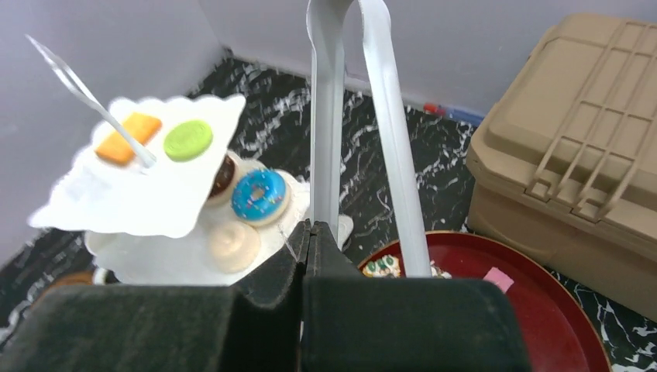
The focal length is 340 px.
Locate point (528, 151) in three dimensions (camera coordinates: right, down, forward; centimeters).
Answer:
(17.6, -3.3, 29.5)

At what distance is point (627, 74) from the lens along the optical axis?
30.4cm

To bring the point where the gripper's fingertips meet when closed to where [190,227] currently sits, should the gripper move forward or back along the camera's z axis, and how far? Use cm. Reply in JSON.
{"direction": "forward", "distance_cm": 8.5}

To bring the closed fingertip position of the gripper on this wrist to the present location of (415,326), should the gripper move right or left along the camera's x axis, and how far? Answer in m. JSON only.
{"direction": "right", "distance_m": 0.016}

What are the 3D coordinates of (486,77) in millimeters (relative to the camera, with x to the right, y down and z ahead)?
(248, -178, 528)

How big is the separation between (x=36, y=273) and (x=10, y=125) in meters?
0.256

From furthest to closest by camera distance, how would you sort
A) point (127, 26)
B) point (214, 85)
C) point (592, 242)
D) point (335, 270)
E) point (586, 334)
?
point (214, 85) → point (127, 26) → point (586, 334) → point (592, 242) → point (335, 270)

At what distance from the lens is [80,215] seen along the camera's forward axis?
26.4cm

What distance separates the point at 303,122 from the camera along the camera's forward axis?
65.2 cm

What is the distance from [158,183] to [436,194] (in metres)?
0.390

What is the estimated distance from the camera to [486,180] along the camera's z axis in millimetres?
328

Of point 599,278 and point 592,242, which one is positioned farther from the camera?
point 599,278

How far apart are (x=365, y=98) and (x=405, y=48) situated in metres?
0.122

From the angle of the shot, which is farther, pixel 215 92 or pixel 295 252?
pixel 215 92

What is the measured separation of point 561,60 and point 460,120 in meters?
0.259

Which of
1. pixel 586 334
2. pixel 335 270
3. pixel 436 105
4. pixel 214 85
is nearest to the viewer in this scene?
pixel 335 270

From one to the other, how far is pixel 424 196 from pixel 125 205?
400mm

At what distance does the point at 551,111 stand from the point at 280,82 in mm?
560

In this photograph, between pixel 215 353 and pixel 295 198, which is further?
pixel 295 198

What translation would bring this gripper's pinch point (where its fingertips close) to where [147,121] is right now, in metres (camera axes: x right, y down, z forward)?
(-0.166, -0.083, 0.169)

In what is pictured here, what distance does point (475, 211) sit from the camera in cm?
42.5

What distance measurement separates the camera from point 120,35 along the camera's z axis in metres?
0.659

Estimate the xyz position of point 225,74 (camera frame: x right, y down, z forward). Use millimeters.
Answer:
(-245, -272, 789)

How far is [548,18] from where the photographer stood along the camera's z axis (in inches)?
16.65

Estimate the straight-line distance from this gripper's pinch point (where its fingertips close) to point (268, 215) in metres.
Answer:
0.226

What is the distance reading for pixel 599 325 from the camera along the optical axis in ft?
1.266

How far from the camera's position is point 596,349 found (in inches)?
14.09
